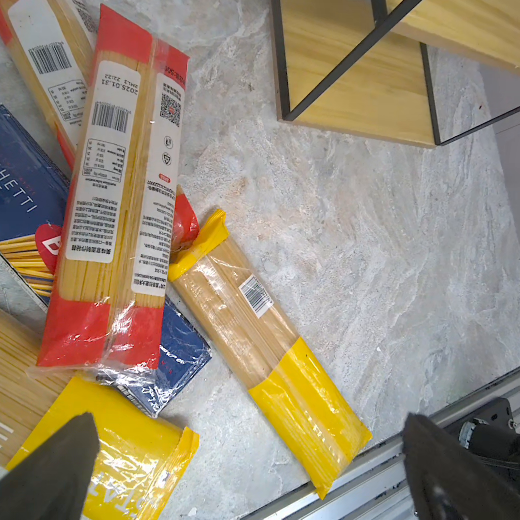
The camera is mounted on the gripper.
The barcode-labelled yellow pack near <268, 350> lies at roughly 34.4 centimeters from the camera.
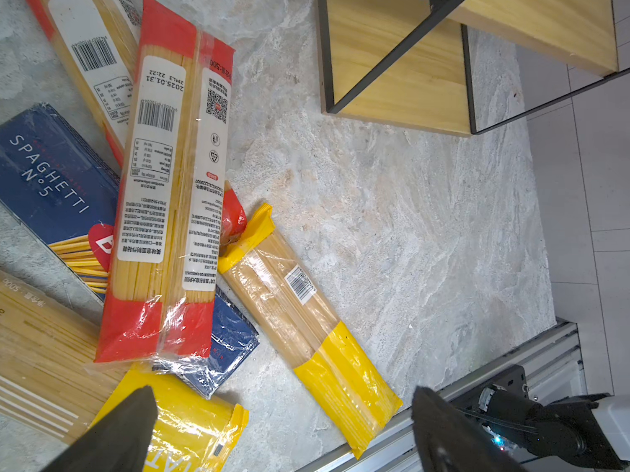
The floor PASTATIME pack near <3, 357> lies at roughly 20.8 centimeters from the camera.
